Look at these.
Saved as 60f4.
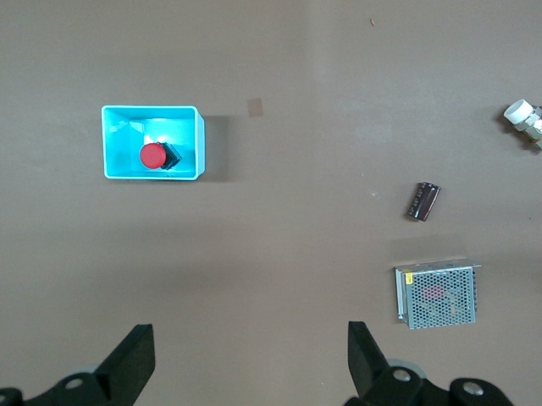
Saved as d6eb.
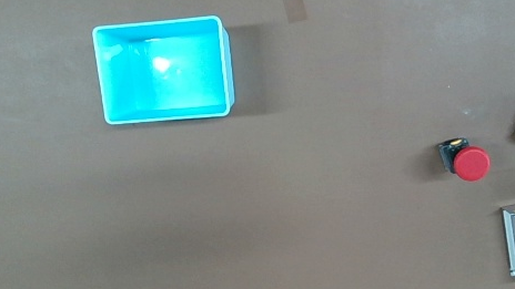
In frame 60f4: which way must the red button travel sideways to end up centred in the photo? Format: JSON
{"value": "right"}
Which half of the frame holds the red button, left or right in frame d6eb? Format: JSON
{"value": "right"}
